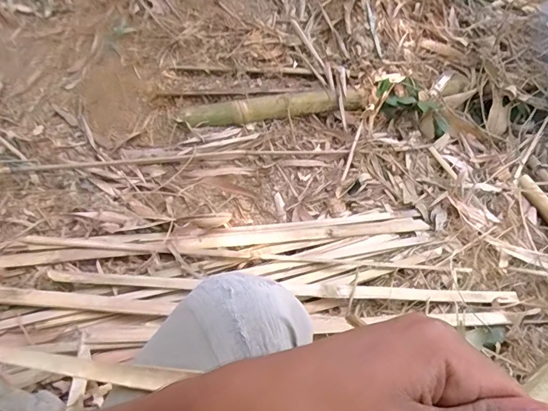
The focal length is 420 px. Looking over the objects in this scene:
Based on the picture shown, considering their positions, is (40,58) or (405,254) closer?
(405,254)

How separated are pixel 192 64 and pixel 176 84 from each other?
0.262ft

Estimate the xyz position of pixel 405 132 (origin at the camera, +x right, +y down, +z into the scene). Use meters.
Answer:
(0.396, -0.219, 1.217)

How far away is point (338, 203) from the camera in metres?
1.044

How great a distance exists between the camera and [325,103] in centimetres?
117.4

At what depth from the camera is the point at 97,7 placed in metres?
1.221

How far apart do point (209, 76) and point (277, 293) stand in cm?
90.2

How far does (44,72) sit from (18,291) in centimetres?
63.8

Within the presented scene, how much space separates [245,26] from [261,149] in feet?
1.188

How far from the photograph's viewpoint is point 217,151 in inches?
42.61

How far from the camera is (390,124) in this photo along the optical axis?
48.27 inches

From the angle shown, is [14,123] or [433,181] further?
[433,181]

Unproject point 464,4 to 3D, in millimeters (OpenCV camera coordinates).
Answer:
(622, -656, 1308)

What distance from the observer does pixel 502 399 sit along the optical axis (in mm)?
161

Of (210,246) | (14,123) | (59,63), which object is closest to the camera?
(210,246)

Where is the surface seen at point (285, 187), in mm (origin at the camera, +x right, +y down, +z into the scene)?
(31, -46, 1063)

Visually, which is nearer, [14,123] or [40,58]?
[14,123]

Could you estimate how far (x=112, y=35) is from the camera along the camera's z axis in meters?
1.164

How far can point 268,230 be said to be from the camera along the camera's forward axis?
939 mm

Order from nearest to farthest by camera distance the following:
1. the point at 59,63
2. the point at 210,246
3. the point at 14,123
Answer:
the point at 210,246 → the point at 14,123 → the point at 59,63

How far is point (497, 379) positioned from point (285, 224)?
811 mm

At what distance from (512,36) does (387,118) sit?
1.772ft

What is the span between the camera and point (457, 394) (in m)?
0.162
